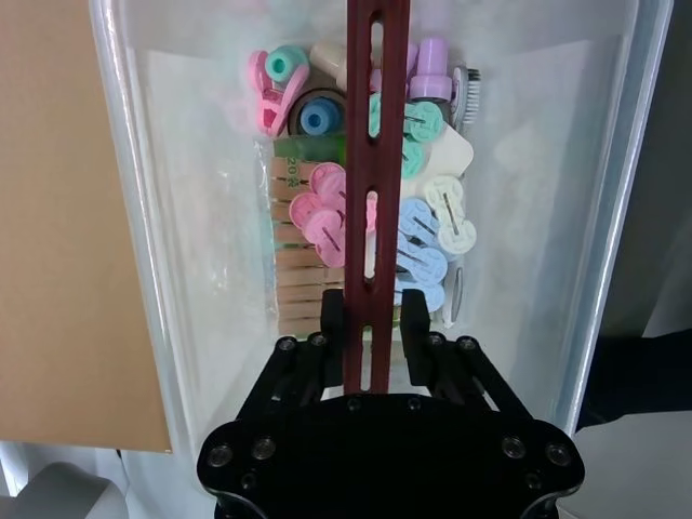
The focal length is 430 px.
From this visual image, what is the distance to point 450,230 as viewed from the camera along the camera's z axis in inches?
11.58

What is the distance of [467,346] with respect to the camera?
153 millimetres

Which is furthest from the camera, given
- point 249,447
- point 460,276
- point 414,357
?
point 460,276

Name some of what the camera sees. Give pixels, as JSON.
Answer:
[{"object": "slotted bar", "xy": [373, 131]}, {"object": "basket wall", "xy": [131, 215]}]

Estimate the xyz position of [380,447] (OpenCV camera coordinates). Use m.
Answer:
(0.009, 0.048, 0.109)

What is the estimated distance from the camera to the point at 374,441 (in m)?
0.111

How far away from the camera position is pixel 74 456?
633 millimetres

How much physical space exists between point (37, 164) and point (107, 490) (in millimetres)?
398

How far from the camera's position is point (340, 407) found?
121mm

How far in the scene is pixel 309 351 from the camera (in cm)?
15.2

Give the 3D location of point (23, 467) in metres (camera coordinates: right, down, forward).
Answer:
(-0.484, 0.313, 0.634)

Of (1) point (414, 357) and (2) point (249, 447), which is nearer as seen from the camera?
(2) point (249, 447)

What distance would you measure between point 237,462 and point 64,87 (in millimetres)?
355

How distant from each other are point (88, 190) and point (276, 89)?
0.203m

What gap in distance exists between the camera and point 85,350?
428 millimetres

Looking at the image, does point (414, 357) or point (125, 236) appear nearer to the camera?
point (414, 357)

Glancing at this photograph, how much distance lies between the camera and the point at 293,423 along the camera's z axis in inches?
4.57

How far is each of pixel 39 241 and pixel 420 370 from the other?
1.275ft
